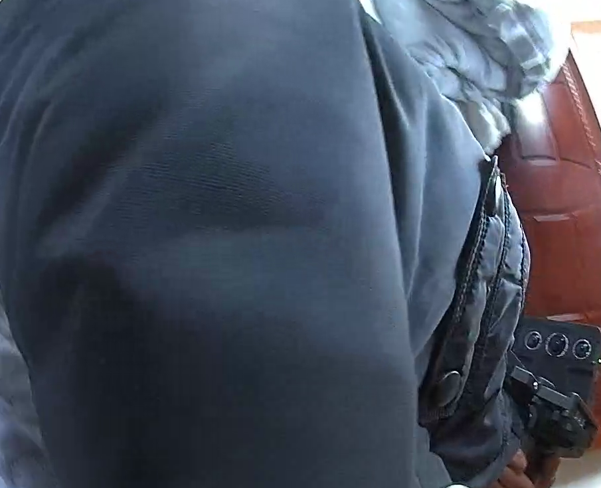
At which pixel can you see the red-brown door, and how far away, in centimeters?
(573,232), 121.0 cm

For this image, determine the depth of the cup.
This photo doesn't show any cup.

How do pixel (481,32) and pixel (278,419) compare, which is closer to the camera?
Pixel (278,419), it seems.

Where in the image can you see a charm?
I don't see any charm in this image.

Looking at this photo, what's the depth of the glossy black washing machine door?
I don't see any glossy black washing machine door in this image.

